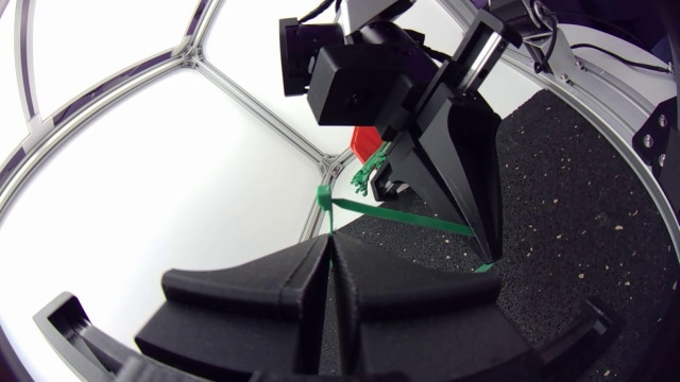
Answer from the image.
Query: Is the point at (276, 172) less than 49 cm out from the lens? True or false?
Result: false
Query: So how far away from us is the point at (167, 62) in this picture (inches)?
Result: 26.4 in
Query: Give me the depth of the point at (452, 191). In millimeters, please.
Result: 111 mm
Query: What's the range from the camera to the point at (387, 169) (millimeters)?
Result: 184 mm
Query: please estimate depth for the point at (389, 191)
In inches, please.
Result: 7.8 in
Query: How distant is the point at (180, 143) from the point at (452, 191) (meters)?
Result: 0.713 m
